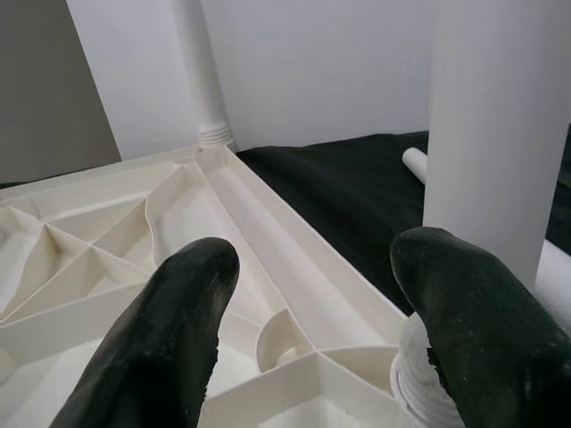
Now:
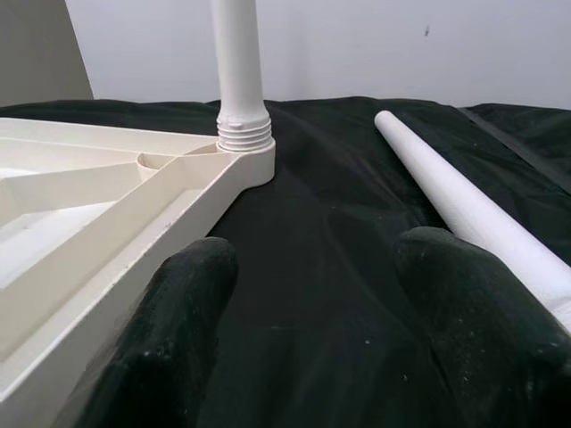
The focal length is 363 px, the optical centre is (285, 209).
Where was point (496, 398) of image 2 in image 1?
on the gripper
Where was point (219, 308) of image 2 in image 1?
on the gripper
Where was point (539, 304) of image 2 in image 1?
on the gripper
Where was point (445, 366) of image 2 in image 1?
on the gripper
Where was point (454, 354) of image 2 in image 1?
on the gripper
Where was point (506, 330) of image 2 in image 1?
on the gripper
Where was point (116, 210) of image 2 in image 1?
hidden
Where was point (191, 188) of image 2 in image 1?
hidden
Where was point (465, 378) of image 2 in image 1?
on the gripper
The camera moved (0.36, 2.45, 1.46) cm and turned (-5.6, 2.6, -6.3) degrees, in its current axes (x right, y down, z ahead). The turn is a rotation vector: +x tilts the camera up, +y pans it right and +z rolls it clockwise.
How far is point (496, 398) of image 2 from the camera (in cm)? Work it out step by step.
Match in image 1: it moves with the camera, so can't triangulate
Estimated depth: about 6.4 cm
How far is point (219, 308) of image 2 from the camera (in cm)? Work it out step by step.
Match in image 1: it moves with the camera, so can't triangulate
Estimated depth: about 8.2 cm
